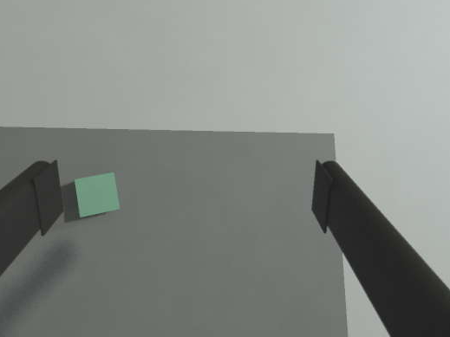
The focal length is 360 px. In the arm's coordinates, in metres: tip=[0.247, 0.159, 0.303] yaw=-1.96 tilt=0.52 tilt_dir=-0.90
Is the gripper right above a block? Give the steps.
Block: at (96, 194)
Going straight down, the gripper lands at: (140, 184)
Offset right in the image ≈ -0.040 m
Offset up in the image ≈ -0.009 m
Image right, in the arm's axes = (cos(yaw), sin(yaw)) = (cos(-1.96), sin(-1.96)) = (-0.379, -0.925)
Image up, in the arm's axes = (-sin(yaw), cos(yaw)) = (0.925, -0.379)
Move = offset right × image right + offset up × image up = -0.040 × (-0.379, -0.925) + (-0.009) × (0.925, -0.379) = (0.007, 0.040) m
New position = tip + move = (0.247, 0.159) + (0.007, 0.040) = (0.254, 0.199) m
Distance to move = √(0.007² + 0.040²) = 0.041 m
Lined up (within 0.02 m)? 0.041 ≥ 0.02, so no
